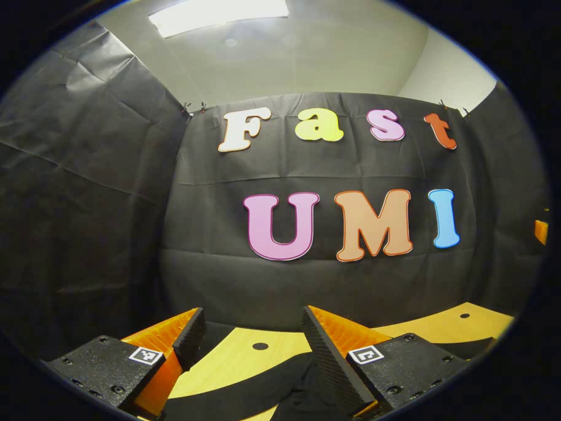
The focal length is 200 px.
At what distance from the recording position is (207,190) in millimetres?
847

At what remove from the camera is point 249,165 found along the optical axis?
2.756ft

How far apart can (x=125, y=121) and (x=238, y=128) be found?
57.0 cm

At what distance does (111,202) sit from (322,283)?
814 millimetres

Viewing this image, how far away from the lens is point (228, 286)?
27.05 inches

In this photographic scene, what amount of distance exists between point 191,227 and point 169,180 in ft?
1.04

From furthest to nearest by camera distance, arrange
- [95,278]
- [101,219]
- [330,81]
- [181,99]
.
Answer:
[330,81] > [181,99] > [101,219] > [95,278]

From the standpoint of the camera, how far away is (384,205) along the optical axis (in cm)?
68.6

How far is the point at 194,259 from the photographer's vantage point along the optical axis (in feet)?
2.43

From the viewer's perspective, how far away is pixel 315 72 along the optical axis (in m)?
1.31

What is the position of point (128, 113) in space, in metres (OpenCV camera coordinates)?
(-0.592, -0.461, 0.509)

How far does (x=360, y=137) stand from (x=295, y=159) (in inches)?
13.20

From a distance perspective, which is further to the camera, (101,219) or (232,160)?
(232,160)

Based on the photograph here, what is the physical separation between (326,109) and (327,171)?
418mm

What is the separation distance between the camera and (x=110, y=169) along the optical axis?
465 mm

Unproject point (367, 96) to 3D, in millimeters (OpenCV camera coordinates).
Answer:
(518, -724, 844)

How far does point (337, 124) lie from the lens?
81.7 cm

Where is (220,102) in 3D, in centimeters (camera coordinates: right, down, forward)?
(-38.9, -86.4, 112.4)

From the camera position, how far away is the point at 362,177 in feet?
2.40

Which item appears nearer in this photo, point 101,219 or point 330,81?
point 101,219

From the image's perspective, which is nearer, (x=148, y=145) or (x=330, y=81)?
(x=148, y=145)

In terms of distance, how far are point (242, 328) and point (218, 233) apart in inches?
17.81

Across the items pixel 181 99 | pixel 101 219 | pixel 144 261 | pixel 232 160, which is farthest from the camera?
pixel 181 99
